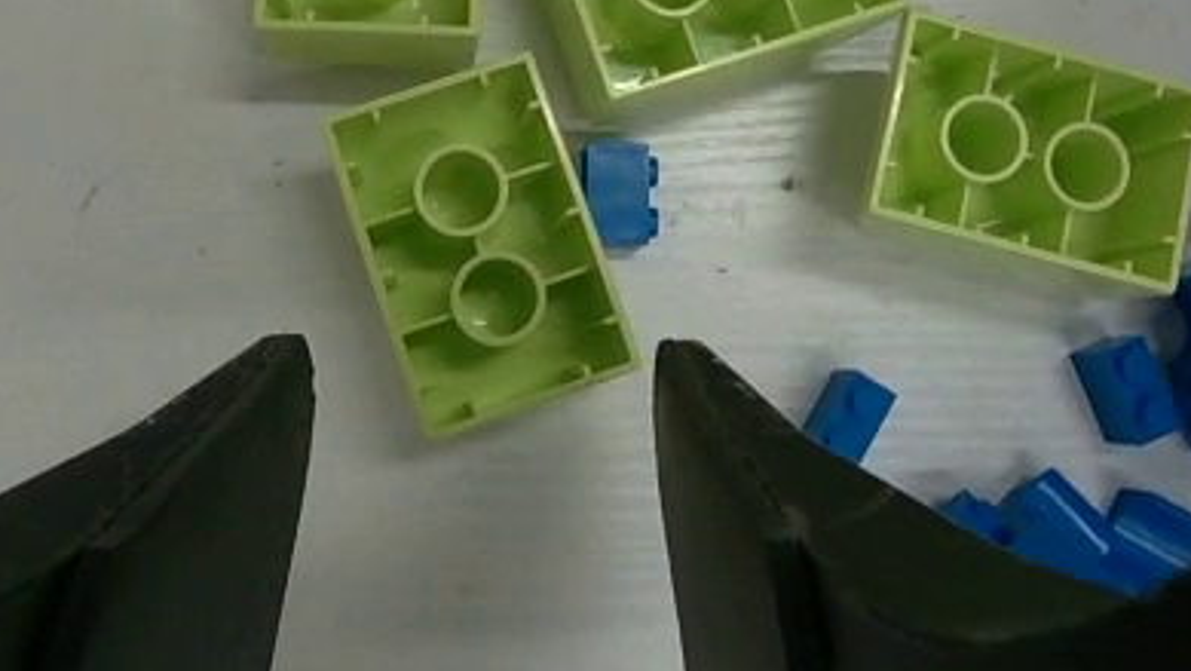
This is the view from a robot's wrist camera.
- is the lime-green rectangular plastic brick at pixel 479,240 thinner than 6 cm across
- yes
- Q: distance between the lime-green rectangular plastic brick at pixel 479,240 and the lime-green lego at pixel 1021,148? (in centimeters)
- roughly 7.9 cm
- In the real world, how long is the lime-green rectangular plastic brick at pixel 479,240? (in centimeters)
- roughly 4.6 cm
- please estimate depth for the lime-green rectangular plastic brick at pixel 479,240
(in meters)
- roughly 0.169 m
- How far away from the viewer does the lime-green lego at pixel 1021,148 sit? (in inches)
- roughly 6.8 in
